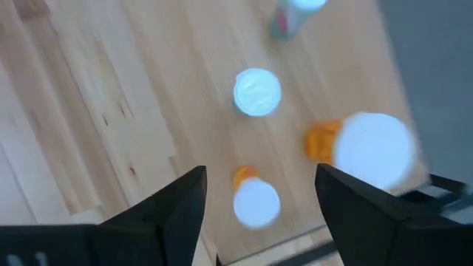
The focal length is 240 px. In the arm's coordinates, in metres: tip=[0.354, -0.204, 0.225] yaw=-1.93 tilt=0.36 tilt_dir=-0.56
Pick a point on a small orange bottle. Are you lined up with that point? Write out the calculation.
Small orange bottle: at (255, 199)
Spot straight below the gripper: (245, 156)
Offset right in the picture ≈ 0.000 m
Offset up in the picture ≈ -0.018 m
Picture right, in the arm's axes = (cos(yaw), sin(yaw)) = (cos(-1.93), sin(-1.93)) = (-0.352, -0.936)
Picture up, in the arm's axes = (-sin(yaw), cos(yaw)) = (0.936, -0.352)
Move = offset right · picture right + offset up · picture up = 0.000 · (-0.352, -0.936) + (-0.018) · (0.936, -0.352) = (-0.017, 0.006) m
Target = tip + move = (0.354, -0.204) + (-0.017, 0.006) = (0.337, -0.198) m
Distance to move = √((-0.017)² + 0.006²) = 0.018 m
Lined up (within 0.02 m)? 0.018 < 0.02, so yes
